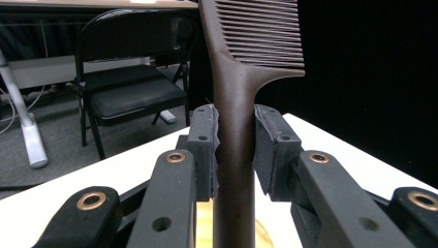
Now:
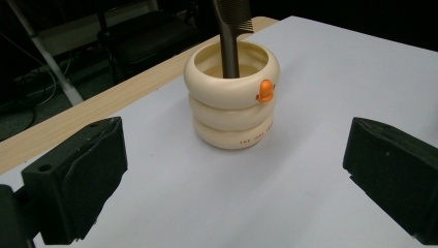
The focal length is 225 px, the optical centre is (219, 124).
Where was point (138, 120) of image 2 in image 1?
out of view
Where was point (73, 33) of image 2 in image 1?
[51, 69]
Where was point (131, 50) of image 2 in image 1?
[107, 103]
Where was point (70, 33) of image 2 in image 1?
[48, 69]
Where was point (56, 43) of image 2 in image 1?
[27, 76]
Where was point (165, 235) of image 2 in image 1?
out of view
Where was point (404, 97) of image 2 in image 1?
out of view
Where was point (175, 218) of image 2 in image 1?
out of view
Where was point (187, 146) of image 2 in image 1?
out of view
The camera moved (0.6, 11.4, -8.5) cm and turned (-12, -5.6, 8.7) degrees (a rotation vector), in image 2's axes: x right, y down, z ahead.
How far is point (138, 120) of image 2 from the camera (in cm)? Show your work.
In image 1: out of view, so can't triangulate
Estimated depth ≈ 31.9 cm
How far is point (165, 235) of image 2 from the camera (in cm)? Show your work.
In image 1: out of view, so can't triangulate
Estimated depth ≈ 20.7 cm
